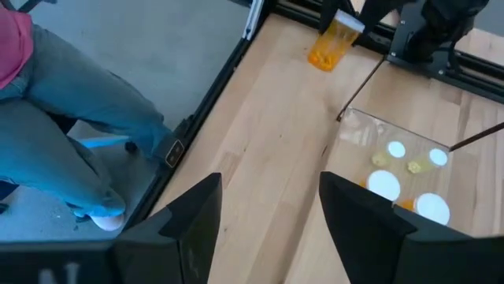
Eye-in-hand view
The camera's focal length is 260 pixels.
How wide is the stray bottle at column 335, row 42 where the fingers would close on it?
Approx. 1.4in
